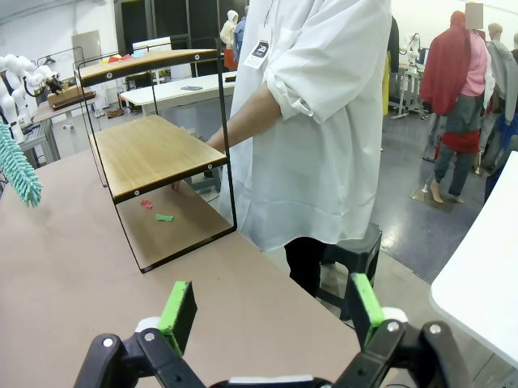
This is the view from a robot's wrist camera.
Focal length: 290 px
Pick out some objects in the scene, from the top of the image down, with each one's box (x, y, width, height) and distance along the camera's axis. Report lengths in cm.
1. clothed mannequin: [420, 11, 74, 192]; 154.0 cm
2. white table: [121, 72, 115, 44]; 179.4 cm
3. brown wooden box: [48, 86, 48, 25]; 196.2 cm
4. white table: [32, 95, 71, 28]; 189.1 cm
5. white table: [0, 151, 359, 237]; 47.5 cm
6. white table: [431, 152, 87, 216]; 41.2 cm
7. black plastic stool: [317, 223, 65, 97]; 112.9 cm

